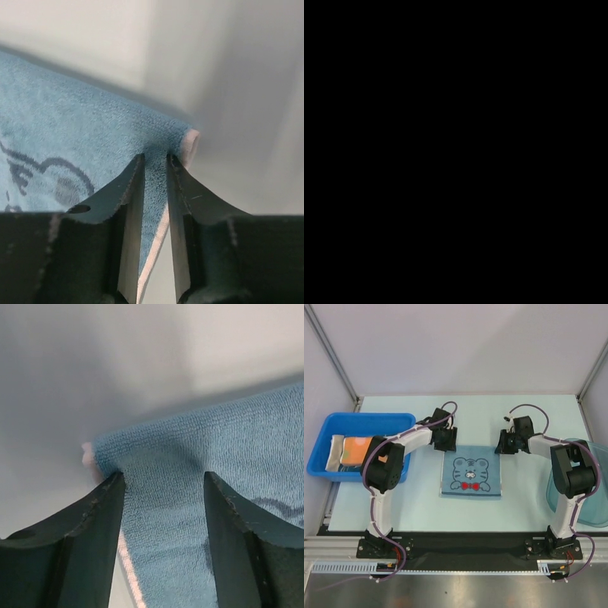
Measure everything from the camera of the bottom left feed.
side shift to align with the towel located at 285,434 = Right: 0.068 meters.
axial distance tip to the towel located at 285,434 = 0.023 meters.
